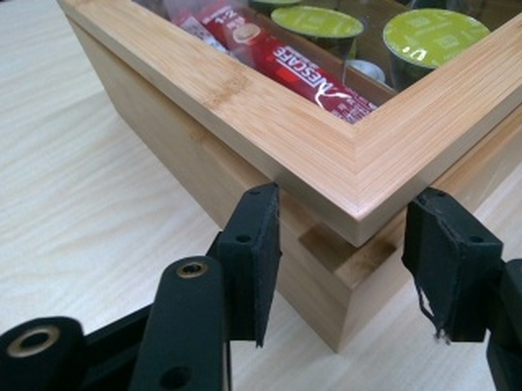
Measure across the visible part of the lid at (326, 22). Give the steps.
Actual size ≈ 5.1 cm
Edge pixels: (272, 19), (362, 25)
Size in pixels = √((362 − 272)² + (25 − 19)²) = 90 px
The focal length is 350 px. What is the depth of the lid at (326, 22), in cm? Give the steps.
Depth = focal length × actual size ÷ size in pixels = 350 × 5.1 ÷ 90 = 19.8 cm
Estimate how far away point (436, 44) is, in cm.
16.7
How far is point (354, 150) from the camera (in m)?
0.09
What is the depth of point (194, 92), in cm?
10.8
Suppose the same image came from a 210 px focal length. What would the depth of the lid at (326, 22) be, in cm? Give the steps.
Depth = focal length × actual size ÷ size in pixels = 210 × 5.1 ÷ 90 = 11.9 cm
